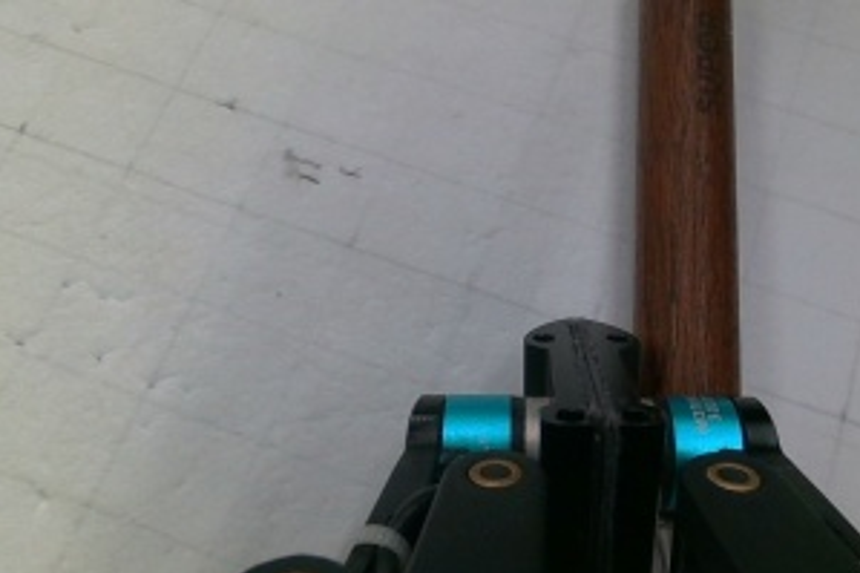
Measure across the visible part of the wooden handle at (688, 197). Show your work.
Actual span ~ 1.7 cm
Endpoints: (639, 197), (734, 197)
Span in the image = 734 - 639 = 95 px
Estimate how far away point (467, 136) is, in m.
0.12
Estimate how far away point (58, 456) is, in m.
0.11
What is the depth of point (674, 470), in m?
0.07
